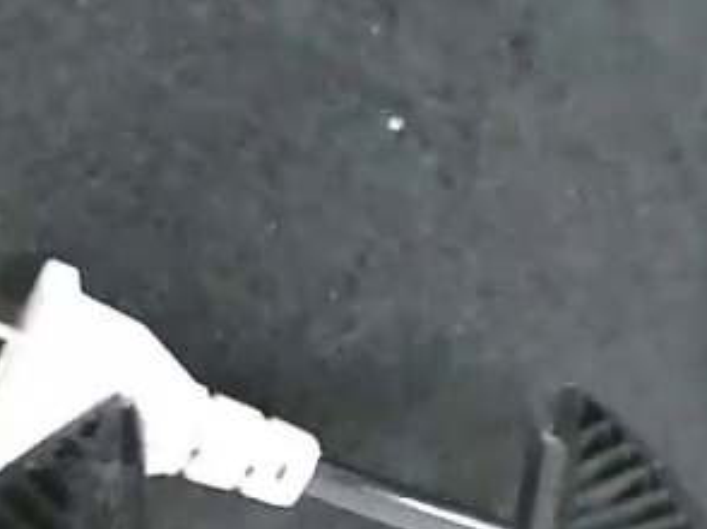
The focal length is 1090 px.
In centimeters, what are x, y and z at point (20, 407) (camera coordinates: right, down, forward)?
(-3.8, 1.6, 12.1)

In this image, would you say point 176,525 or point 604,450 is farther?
point 176,525

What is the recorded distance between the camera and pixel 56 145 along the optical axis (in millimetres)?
112

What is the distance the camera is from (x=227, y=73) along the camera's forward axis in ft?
0.37

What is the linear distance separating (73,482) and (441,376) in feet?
0.17

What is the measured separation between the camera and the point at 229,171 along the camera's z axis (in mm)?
119

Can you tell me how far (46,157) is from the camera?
113mm

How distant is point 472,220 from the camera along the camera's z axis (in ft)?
0.43

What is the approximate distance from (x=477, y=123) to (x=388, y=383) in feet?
0.12

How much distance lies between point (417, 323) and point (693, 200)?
0.117 ft

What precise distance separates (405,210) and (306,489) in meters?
0.04

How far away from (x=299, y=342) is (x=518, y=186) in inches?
1.25

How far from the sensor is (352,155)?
0.12 m

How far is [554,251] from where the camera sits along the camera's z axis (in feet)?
0.44

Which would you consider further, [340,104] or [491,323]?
[491,323]

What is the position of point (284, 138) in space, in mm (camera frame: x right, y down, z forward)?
(-7, -14, 119)

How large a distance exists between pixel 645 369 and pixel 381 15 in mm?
63

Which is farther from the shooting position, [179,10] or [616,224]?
[616,224]

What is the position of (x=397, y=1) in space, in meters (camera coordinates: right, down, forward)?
(0.004, -0.027, 0.114)

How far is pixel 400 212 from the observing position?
12.7 centimetres

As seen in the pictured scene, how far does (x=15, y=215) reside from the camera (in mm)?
115
